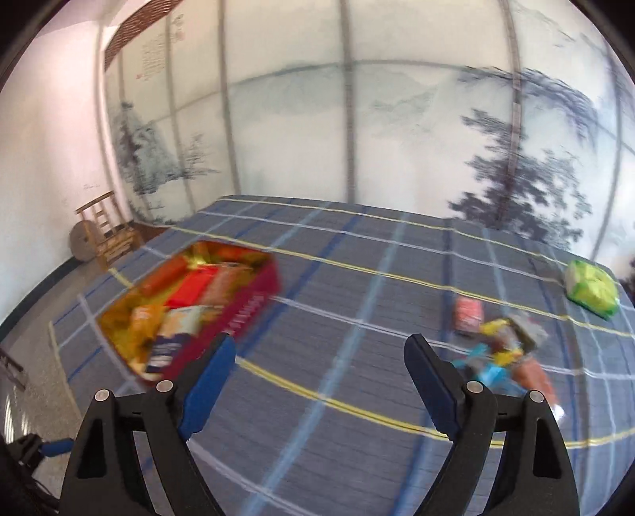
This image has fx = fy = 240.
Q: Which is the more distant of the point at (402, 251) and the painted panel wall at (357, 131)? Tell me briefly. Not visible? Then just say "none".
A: The painted panel wall at (357, 131) is further.
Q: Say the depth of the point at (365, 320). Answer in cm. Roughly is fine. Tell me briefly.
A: I'd say 30 cm.
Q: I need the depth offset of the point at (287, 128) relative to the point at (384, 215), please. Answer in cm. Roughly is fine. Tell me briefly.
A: The point at (287, 128) sits 17 cm further back.
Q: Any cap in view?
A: Nope.
